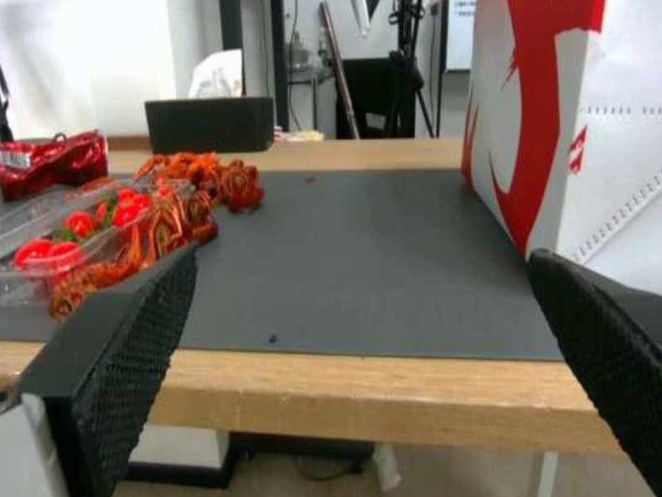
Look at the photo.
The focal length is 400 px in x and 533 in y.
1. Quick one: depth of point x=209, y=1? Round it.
100 centimeters
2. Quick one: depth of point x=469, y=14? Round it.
235 centimeters
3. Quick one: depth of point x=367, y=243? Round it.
37 centimeters
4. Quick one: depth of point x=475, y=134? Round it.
42 centimeters
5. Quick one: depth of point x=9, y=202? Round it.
54 centimeters
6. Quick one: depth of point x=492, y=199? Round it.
38 centimeters
